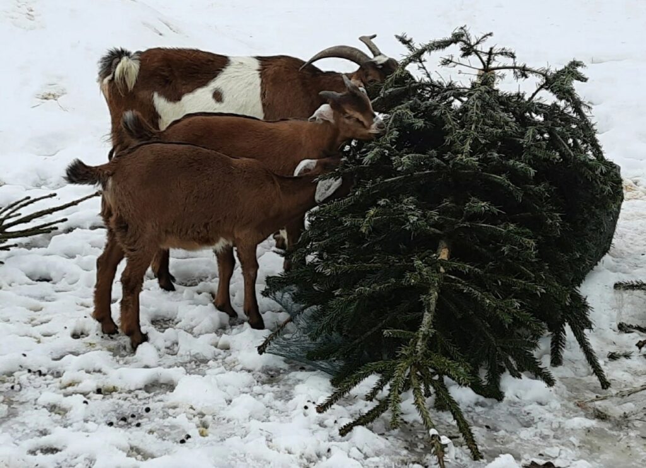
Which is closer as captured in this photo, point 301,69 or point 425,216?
point 425,216

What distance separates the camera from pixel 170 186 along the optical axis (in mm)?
4324

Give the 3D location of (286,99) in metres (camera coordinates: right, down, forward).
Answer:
(-0.33, -1.22, 6.53)

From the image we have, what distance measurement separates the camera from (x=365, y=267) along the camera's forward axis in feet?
12.6

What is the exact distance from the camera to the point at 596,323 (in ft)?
15.1

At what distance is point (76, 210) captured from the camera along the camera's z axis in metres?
6.30

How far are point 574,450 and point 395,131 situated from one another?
2131 millimetres

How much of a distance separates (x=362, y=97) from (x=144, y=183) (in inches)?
75.2

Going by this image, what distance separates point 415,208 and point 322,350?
0.92 m

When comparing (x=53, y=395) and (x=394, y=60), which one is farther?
(x=394, y=60)

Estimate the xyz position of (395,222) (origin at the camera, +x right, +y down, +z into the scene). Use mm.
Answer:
(399, -61, 3982)

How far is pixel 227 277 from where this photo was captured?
15.6 ft

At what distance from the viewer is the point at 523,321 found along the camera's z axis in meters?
3.59

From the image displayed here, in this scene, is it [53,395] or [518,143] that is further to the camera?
[518,143]

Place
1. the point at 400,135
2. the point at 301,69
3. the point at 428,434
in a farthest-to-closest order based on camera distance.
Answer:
the point at 301,69
the point at 400,135
the point at 428,434

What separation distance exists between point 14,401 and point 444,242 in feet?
7.74

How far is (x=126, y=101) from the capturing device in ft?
20.3

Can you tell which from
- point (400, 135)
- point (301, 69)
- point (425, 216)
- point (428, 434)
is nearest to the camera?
point (428, 434)

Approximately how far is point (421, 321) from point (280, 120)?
2.75 m

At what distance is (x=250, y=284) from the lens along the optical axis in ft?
15.3

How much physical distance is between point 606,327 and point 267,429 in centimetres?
240

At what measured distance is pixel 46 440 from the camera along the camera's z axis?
321 centimetres

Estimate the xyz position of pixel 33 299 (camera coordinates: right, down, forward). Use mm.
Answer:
(-1894, 427, 4707)
